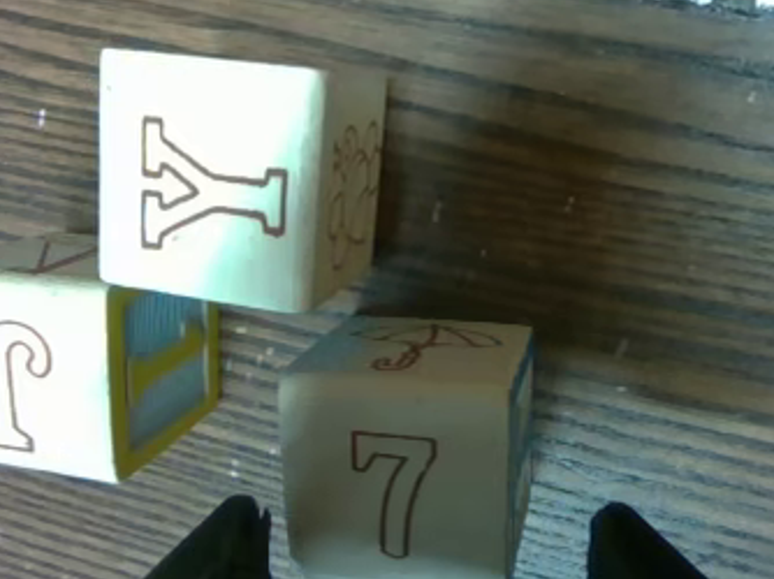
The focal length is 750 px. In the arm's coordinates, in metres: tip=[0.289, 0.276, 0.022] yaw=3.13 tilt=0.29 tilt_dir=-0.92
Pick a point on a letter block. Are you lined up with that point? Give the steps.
Letter block: pixel (251, 251)
Spot straight below the gripper: (447, 537)
Offset right in the image ≈ -0.025 m
Offset up in the image ≈ 0.037 m
Image right, in the arm's axes = (cos(yaw), sin(yaw)) = (cos(3.13), sin(3.13)) = (-1.000, 0.012)
Image up, in the arm's axes = (-sin(yaw), cos(yaw)) = (-0.012, -1.000)
Move = offset right · image right + offset up · image up = -0.025 · (-1.000, 0.012) + 0.037 · (-0.012, -1.000) = (0.025, -0.037) m
New position = tip + move = (0.289, 0.276) + (0.025, -0.037) = (0.314, 0.239) m
Distance to move = √(0.025² + (-0.037)²) = 0.045 m
Lined up (within 0.02 m)? 0.045 ≥ 0.02, so no
